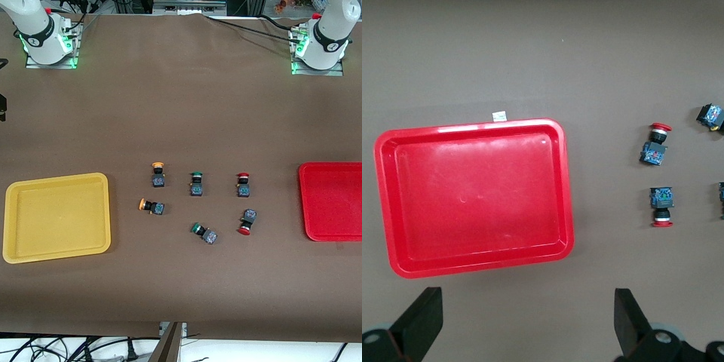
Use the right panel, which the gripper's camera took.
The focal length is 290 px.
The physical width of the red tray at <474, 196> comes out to 34.1 cm.
